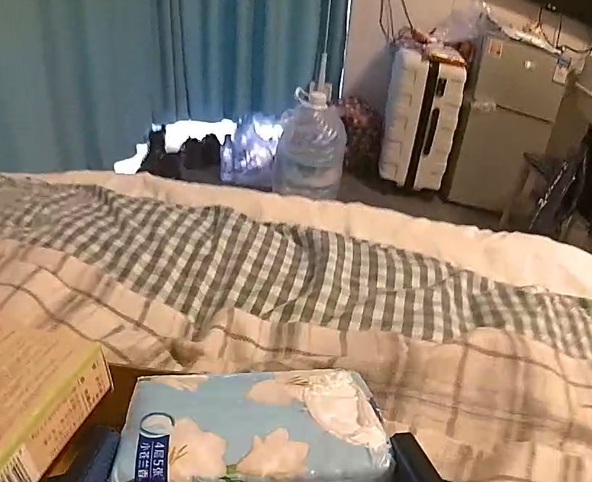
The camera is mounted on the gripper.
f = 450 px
- Tell which is farther away: the surface at column 421, row 175 or the surface at column 162, row 415.
- Of the surface at column 421, row 175 and the surface at column 162, row 415, the one farther from the camera is the surface at column 421, row 175.
- For this photo, is the surface at column 463, row 100 or the bed at column 508, row 297 closer to the camera?
- Weighing the surface at column 463, row 100 against the bed at column 508, row 297 for camera distance, the nearer is the bed at column 508, row 297.
- How far is the surface at column 377, row 295 from where the picture was taken? Round it.
- From the lens, the surface at column 377, row 295 is about 43 centimeters away.
- Need depth of the green-checked cover at column 255, row 261 from the camera. Round it.
- The photo places the green-checked cover at column 255, row 261 at a depth of 48 centimeters.
